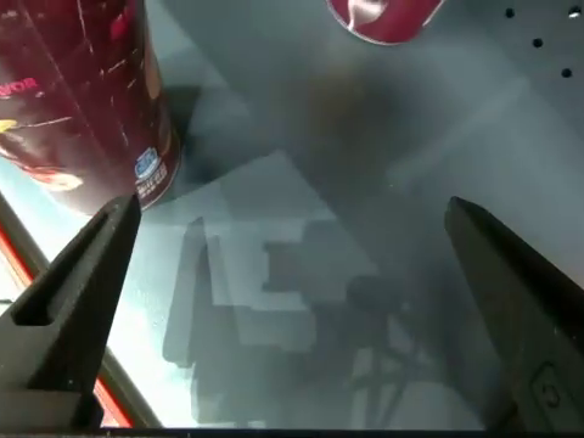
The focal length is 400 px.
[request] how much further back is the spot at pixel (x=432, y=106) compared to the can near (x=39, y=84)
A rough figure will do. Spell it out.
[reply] seventeen centimetres
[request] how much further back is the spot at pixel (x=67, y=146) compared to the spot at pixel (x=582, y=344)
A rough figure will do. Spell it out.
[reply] four centimetres
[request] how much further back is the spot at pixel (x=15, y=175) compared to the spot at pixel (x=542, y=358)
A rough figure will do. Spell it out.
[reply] ten centimetres
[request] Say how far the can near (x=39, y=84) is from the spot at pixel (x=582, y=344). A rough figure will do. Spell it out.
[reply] twelve centimetres
